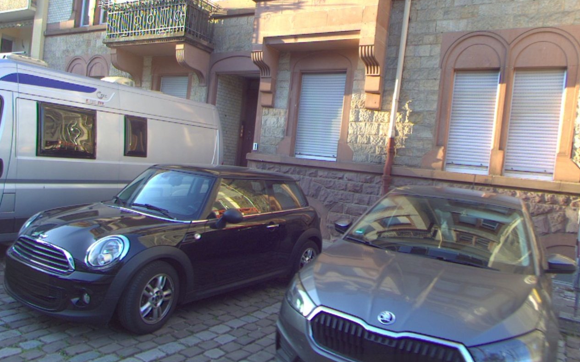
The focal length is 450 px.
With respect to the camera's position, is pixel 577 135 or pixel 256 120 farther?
pixel 256 120

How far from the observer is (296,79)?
10.0m

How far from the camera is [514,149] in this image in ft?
25.5

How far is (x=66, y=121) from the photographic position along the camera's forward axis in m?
6.73

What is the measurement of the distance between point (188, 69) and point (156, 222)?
25.0 ft

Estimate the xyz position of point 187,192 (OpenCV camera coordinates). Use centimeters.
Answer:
(-129, 14, 572)

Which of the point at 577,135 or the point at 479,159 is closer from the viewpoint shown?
the point at 577,135

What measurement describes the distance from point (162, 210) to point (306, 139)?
5.95 meters

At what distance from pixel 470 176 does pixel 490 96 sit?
4.85ft

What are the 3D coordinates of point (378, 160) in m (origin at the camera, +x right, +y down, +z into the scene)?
(1.75, -0.38, 8.87)

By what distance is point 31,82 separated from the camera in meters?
5.53

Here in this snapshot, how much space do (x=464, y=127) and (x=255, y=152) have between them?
4.59m

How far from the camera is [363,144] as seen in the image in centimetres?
906

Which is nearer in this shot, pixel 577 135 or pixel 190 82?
pixel 577 135

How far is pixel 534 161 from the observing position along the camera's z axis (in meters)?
7.63

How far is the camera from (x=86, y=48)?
14.0m

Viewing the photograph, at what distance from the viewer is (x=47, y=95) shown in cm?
568

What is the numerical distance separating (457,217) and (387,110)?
533 centimetres

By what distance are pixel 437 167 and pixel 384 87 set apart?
1857mm

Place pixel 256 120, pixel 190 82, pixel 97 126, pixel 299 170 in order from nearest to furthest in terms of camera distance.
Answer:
pixel 97 126 < pixel 299 170 < pixel 256 120 < pixel 190 82

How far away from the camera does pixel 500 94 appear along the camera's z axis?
25.5 ft

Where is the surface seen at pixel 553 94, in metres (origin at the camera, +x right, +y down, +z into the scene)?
(4.41, -1.38, 7.51)

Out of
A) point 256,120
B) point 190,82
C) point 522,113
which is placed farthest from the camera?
point 190,82
